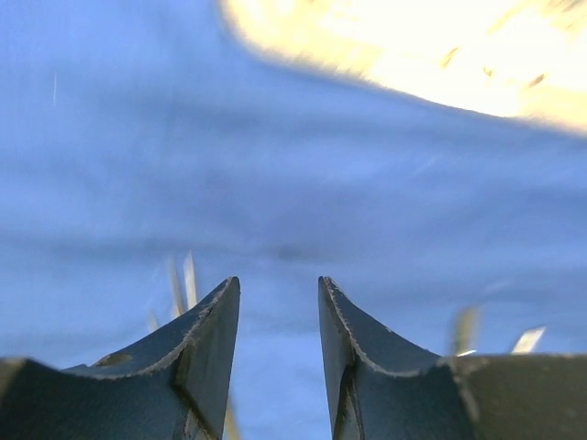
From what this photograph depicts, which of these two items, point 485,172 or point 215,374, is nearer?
point 215,374

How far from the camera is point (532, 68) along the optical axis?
0.175 m

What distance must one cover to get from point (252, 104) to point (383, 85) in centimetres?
6.8

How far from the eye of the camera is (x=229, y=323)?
121mm

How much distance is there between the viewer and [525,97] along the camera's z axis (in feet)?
0.588

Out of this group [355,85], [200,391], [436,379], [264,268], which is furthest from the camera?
[264,268]

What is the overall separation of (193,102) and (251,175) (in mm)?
49

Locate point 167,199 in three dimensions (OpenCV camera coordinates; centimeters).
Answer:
(-7.5, -1.3, 20.3)

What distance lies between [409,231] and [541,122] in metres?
0.087

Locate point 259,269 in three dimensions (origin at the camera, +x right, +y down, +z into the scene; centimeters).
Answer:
(-2.4, 2.8, 21.5)

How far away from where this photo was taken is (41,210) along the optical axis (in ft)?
0.688

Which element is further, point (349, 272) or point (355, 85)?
point (349, 272)

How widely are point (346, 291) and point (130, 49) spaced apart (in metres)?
0.178

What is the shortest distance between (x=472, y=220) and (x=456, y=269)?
0.103 ft

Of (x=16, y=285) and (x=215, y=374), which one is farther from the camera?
(x=16, y=285)

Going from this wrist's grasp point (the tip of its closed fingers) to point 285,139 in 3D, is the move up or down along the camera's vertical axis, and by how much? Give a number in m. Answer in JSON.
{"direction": "up", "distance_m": 0.069}

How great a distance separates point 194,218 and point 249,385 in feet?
0.418

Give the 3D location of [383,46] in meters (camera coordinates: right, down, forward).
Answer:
(0.042, -0.087, 0.175)

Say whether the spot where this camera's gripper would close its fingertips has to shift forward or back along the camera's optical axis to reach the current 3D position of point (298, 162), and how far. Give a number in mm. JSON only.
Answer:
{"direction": "forward", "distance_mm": 46}

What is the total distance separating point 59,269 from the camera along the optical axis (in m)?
0.224

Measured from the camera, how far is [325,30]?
0.570ft

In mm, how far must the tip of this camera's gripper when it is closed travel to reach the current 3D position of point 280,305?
81

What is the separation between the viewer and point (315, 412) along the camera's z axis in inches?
10.04

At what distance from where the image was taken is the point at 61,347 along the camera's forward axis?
24.6 centimetres

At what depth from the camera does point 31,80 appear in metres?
0.188

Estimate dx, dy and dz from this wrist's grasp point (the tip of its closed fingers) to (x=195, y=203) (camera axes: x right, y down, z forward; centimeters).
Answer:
(-5.1, -3.6, 5.5)

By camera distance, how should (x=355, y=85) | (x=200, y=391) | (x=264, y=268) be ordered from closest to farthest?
(x=200, y=391) < (x=355, y=85) < (x=264, y=268)
